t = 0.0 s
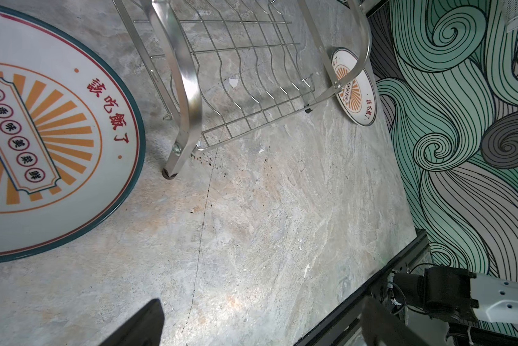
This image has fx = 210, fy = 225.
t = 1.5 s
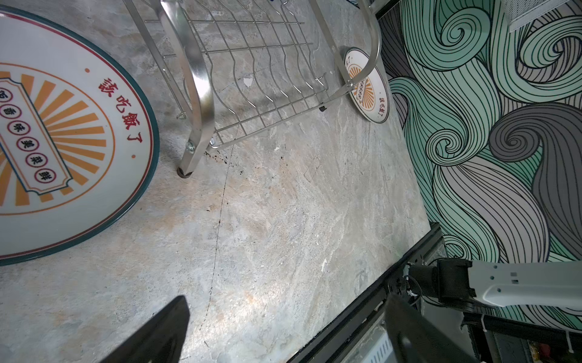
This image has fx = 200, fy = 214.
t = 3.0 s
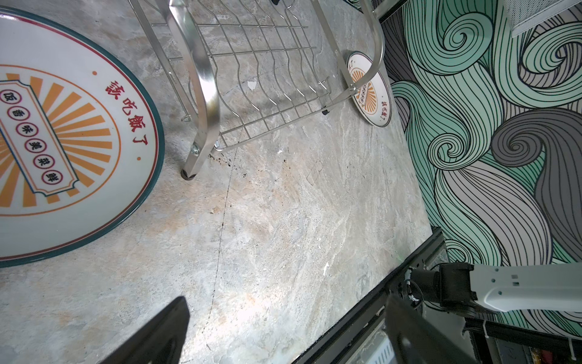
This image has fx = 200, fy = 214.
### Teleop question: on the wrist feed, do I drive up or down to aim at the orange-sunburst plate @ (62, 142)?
up

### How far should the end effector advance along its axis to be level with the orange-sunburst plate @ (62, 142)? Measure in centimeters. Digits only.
12.8

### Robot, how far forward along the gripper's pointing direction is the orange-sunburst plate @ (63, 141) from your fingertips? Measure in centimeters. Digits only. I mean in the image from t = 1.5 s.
12.9

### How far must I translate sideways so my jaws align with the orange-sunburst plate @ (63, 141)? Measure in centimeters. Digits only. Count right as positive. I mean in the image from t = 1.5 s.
-20.7

